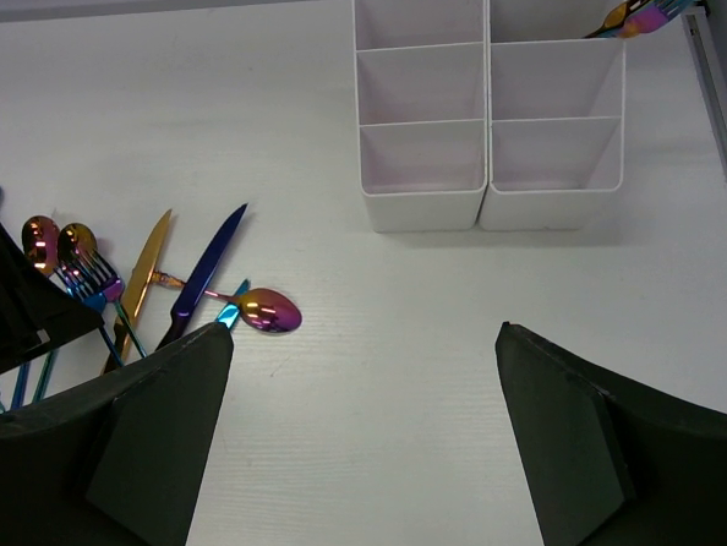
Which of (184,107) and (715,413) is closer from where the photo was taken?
(715,413)

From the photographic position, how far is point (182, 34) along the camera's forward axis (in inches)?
20.59

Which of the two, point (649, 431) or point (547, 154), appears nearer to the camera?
point (649, 431)

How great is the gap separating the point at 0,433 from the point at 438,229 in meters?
0.37

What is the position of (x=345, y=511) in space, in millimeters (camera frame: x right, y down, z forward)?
(-13, 174, 354)

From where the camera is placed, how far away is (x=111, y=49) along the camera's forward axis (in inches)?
20.71

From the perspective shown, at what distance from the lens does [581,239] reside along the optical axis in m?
0.41

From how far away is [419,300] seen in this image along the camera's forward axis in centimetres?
40.1

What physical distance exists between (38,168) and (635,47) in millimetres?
608

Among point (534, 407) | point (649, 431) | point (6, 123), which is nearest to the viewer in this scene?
point (649, 431)

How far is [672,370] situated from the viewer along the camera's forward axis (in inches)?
14.37

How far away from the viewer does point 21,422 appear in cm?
7.1

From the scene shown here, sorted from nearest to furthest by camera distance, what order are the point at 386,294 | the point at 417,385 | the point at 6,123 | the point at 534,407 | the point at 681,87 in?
the point at 534,407, the point at 417,385, the point at 386,294, the point at 681,87, the point at 6,123

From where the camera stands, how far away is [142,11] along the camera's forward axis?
1.785 ft

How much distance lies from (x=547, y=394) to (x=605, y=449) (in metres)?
0.03

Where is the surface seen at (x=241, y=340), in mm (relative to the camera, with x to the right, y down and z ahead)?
(-102, 57, 403)

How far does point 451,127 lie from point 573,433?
29.6 centimetres

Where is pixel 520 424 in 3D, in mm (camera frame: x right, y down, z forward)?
(41, 39, 126)

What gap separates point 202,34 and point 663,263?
509 millimetres

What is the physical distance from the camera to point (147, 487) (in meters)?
0.10

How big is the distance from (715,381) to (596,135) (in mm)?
205

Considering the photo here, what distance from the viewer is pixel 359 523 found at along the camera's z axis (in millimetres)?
350

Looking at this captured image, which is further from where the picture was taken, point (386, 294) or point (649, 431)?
point (386, 294)
